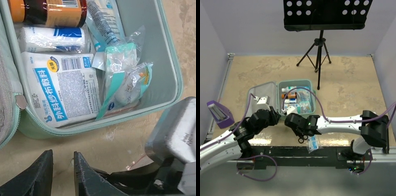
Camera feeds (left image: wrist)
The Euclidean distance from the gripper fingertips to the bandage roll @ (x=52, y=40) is 16.4 cm.
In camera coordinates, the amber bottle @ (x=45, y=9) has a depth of 23.4 cm.
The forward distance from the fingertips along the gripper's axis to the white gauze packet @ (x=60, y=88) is 12.4 cm.
